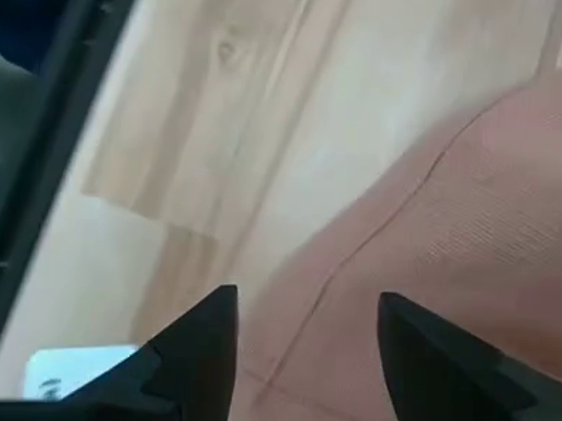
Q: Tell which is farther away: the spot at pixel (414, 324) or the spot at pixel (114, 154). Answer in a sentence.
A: The spot at pixel (114, 154) is deeper.
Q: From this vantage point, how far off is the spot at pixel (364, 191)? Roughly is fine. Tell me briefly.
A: Maybe 15 cm.
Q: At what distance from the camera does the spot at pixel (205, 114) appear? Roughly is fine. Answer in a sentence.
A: It's roughly 15 cm from the lens.
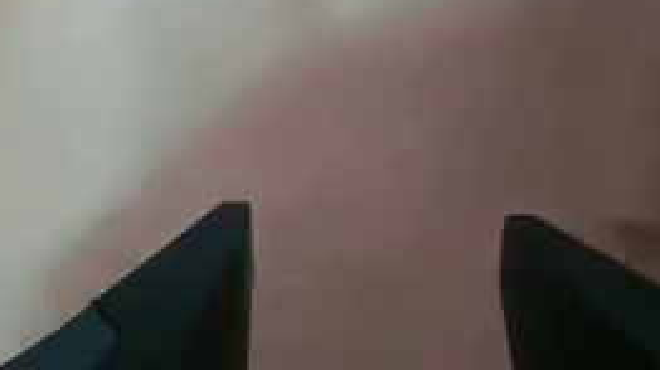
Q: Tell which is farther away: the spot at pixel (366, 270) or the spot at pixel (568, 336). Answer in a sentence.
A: The spot at pixel (366, 270) is deeper.
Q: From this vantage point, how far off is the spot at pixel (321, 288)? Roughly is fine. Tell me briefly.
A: Maybe 16 cm.
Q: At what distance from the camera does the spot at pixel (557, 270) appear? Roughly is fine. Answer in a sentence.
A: It's roughly 9 cm from the lens.
